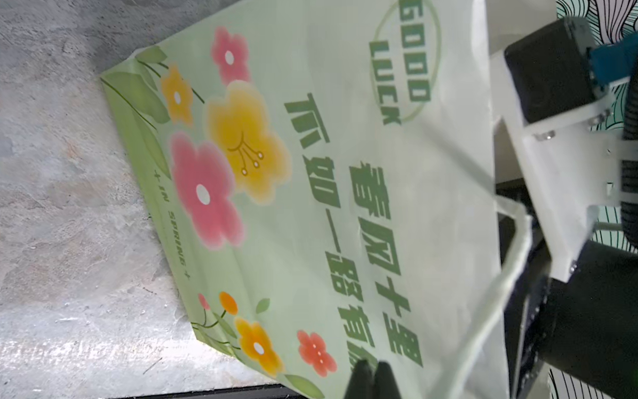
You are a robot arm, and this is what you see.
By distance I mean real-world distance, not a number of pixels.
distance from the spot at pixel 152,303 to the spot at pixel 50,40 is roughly 19.4 centimetres
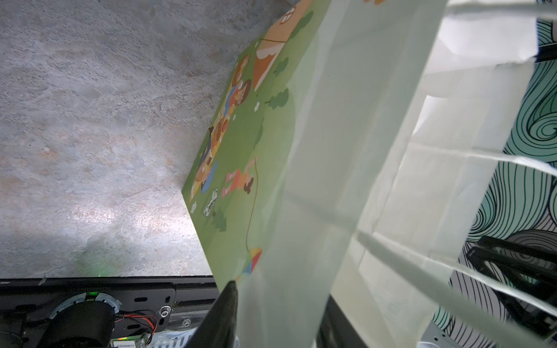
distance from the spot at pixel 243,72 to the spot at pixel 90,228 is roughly 26.1 centimetres
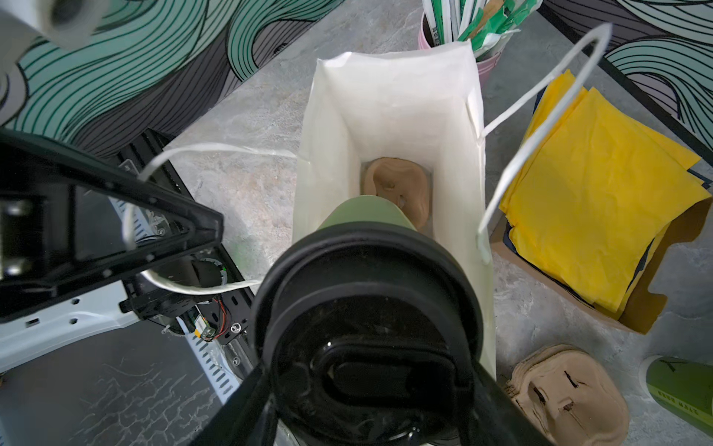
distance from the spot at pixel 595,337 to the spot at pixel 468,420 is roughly 45.8 centimetres
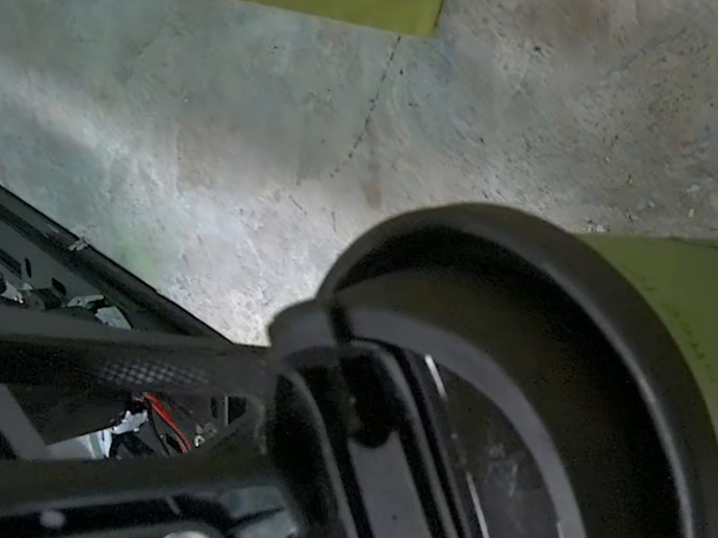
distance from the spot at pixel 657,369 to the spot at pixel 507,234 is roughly 2.7 centimetres
